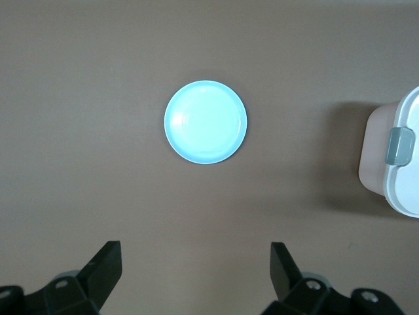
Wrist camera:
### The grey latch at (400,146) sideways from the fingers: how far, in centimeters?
Right by 33.1 centimeters

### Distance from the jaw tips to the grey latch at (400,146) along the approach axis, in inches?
10.7 inches

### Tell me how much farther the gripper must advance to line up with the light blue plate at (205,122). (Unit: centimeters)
42.9 centimeters

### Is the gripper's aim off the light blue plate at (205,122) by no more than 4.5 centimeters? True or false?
False

